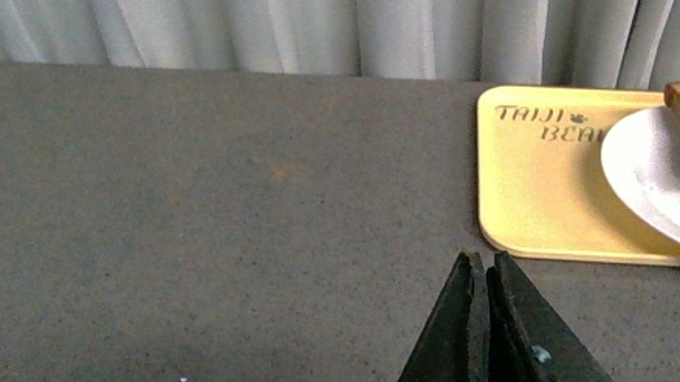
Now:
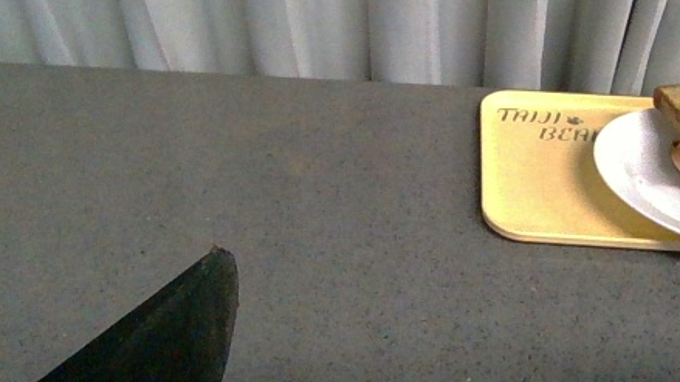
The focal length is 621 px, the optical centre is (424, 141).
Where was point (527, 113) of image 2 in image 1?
[527, 111]
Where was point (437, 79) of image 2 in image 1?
[431, 72]
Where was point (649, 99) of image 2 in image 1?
[660, 95]
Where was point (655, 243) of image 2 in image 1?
[669, 259]
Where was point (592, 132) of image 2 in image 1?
[598, 131]
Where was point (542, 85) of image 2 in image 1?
[544, 77]
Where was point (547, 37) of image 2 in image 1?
[548, 29]
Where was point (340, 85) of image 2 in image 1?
[327, 82]
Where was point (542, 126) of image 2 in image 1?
[544, 124]
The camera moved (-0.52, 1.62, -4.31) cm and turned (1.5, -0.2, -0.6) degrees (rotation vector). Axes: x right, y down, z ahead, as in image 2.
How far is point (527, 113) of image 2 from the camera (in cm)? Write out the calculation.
Match in image 1: (527, 111)
Lens distortion: small
Corrected for the turn = (527, 111) rotated by (-1.5, 0.2, 0.6) degrees = (529, 128)
Disparity in y = 128 - 113 = 15 px
Pixels from centre = 128 - 141 = -13 px
Depth = (focal length * move down - pixels from centre * move ahead) / disparity = (621 * 1.62 - (-13) * (-4.31)) / 15 = (1006.02 - 56.03) / 15 = 949.99 / 15 = 63.3 cm
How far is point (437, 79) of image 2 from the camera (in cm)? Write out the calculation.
Match in image 1: (431, 72)
Lens distortion: small
Corrected for the turn = (431, 72) rotated by (-1.5, 0.2, 0.6) degrees = (434, 88)
Disparity in y = 88 - 79 = 9 px, too small to triangulate
Depth: about 70.2 cm
